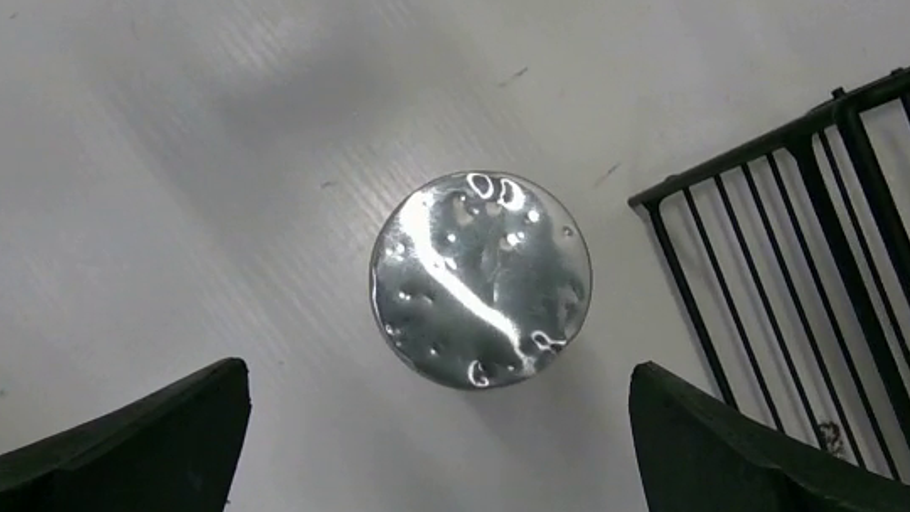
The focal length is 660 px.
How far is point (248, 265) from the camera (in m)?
0.312
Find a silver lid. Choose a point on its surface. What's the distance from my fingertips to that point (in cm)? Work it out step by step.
Where the fingertips would meet: pixel (435, 376), depth ~ 14.9 cm
Silver lid: pixel (482, 272), depth ~ 16.7 cm
Ahead = object depth - fingertip depth = 16.7 - 14.9 = 1.8 cm
Right of the fingertips ~ 1.1 cm
Down from the fingertips ~ -2.4 cm
Straight-line distance = sqrt(ahead**2 + right**2 + down**2) = sqrt(1.8**2 + 1.1**2 + (-2.4)**2) = 3.2 cm
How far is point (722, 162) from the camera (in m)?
0.298
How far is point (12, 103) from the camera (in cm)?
30.8
